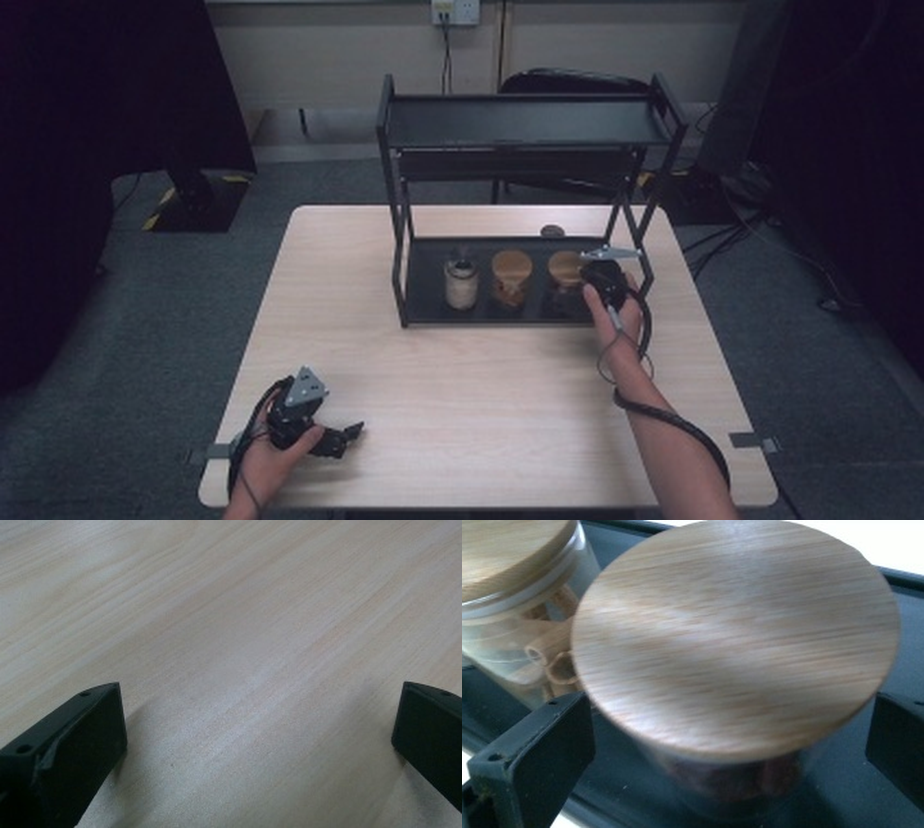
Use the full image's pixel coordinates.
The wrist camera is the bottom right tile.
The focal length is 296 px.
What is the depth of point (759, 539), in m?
0.076
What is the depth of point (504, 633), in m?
0.098
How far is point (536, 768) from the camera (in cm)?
6.5
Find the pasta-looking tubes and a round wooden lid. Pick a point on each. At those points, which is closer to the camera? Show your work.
Pasta-looking tubes: at (560, 641), depth ≈ 11.3 cm
Round wooden lid: at (739, 636), depth ≈ 5.9 cm
Comparison: 5.9 < 11.3
Closer: round wooden lid
